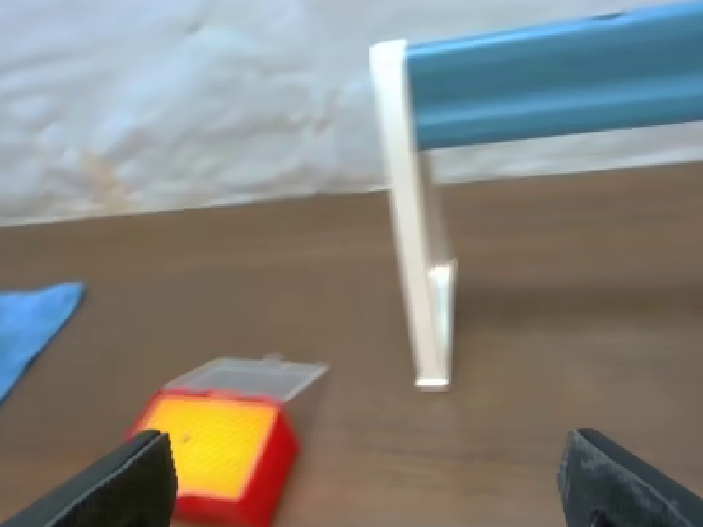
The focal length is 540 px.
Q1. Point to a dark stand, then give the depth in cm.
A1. No dark stand in view, so I can't say.

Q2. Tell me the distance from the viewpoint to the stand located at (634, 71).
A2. 33.2 cm

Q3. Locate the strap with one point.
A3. No strap in view, so I can't say.

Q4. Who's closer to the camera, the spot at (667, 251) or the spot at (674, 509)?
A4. the spot at (674, 509)

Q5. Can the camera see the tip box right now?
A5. yes

